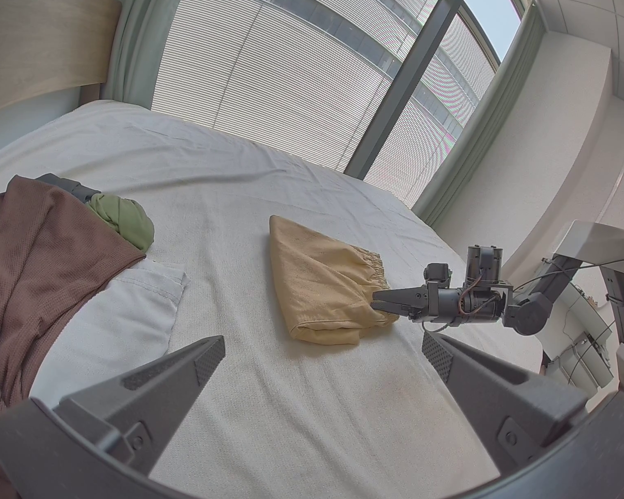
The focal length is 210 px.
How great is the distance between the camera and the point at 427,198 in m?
1.686

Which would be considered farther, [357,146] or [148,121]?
[357,146]

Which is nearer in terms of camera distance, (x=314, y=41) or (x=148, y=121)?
(x=148, y=121)

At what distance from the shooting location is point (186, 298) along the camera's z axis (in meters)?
0.256

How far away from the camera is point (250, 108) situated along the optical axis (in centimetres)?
99.9

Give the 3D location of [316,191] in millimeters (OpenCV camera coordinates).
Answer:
(18, -222, 796)

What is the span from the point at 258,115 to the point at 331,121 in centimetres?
46.0

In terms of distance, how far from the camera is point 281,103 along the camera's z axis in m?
1.036

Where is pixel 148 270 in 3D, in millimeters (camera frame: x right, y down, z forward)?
(-200, 29, 223)

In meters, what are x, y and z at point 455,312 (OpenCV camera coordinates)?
(0.208, 0.096, 0.267)

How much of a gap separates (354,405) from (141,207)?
0.424m

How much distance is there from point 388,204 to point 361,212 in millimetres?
461

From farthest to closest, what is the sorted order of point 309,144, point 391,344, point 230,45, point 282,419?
point 309,144 > point 230,45 > point 391,344 > point 282,419

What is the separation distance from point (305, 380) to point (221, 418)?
110mm

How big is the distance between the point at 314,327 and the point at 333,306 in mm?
54

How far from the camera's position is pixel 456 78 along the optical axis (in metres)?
1.105

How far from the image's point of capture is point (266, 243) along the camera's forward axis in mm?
417

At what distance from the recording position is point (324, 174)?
1067 millimetres

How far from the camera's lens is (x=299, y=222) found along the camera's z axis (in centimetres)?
53.5

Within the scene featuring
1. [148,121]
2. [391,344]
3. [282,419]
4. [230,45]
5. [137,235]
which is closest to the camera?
[282,419]

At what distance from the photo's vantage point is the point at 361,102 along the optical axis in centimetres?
117.0

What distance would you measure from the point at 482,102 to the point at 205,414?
2300 mm

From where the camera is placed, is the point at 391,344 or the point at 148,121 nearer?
the point at 391,344
